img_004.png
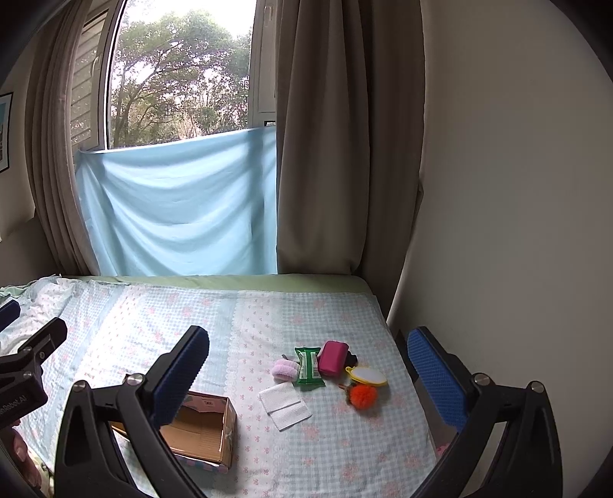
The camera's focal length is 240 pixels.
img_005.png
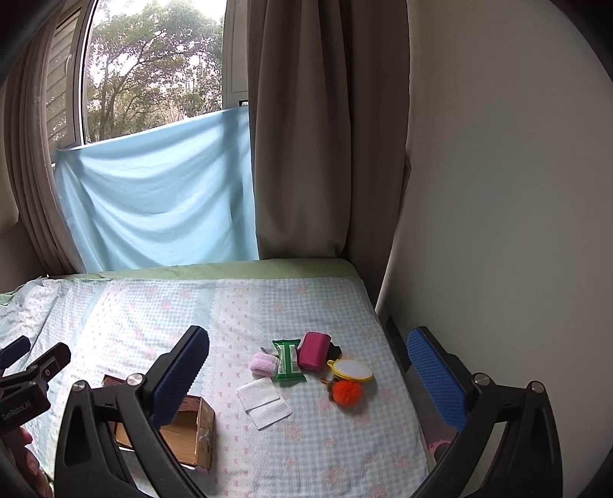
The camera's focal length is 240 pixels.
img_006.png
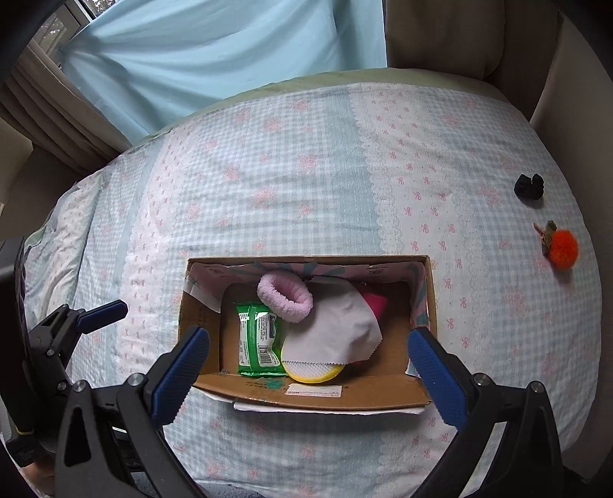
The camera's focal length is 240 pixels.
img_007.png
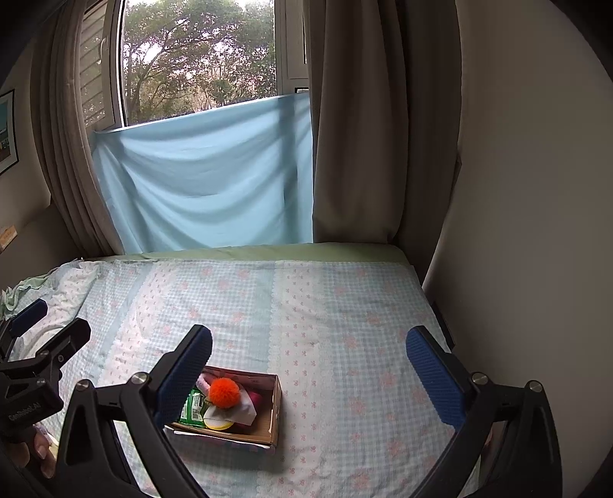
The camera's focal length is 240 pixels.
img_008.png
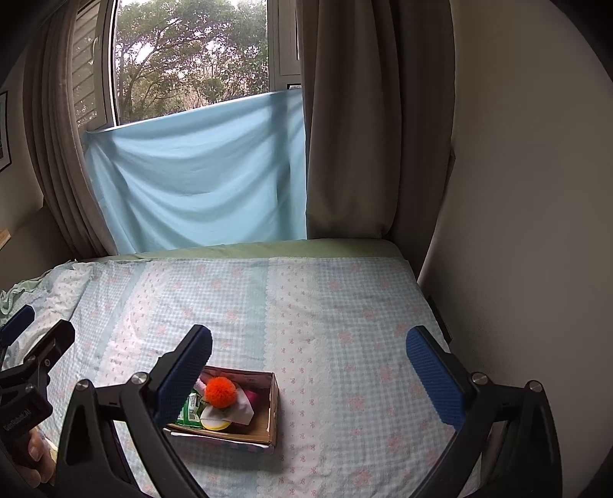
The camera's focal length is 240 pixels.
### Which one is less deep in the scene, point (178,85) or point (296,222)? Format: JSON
{"answer": "point (178,85)"}

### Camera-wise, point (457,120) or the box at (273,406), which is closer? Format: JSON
{"answer": "box at (273,406)"}

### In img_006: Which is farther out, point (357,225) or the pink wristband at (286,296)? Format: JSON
{"answer": "point (357,225)"}

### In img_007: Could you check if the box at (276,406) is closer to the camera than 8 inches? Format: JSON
{"answer": false}

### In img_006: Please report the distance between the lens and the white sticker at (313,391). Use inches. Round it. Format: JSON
{"answer_in": 10}

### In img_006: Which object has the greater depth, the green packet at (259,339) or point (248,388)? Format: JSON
{"answer": "green packet at (259,339)"}

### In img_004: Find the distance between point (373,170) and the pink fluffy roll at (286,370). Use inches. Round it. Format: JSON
{"answer_in": 29}

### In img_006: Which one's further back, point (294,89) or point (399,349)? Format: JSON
{"answer": "point (294,89)"}

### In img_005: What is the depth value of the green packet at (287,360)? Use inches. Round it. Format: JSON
{"answer_in": 22}

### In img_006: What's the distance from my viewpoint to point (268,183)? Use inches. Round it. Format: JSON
{"answer_in": 17}

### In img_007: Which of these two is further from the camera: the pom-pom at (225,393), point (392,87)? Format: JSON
{"answer": "point (392,87)"}

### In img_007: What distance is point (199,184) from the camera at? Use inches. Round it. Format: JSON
{"answer_in": 40}

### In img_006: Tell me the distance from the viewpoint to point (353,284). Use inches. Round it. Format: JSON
{"answer_in": 12}

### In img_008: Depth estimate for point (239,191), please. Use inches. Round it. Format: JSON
{"answer_in": 42}

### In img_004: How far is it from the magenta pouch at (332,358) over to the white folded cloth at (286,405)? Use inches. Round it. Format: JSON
{"answer_in": 7}

